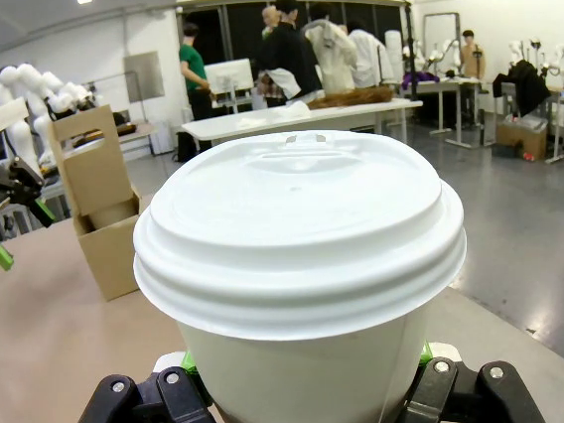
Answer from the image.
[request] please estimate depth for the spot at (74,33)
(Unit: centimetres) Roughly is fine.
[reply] It's about 501 centimetres away.
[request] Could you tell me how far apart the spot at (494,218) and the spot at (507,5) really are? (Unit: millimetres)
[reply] About 5505 millimetres apart.
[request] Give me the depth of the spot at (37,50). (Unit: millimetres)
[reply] Roughly 4772 millimetres from the viewpoint.
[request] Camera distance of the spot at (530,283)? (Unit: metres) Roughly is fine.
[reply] The camera is 1.62 metres from the spot at (530,283).
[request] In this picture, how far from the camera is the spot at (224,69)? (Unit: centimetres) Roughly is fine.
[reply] 468 centimetres.
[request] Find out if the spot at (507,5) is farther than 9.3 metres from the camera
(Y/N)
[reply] N
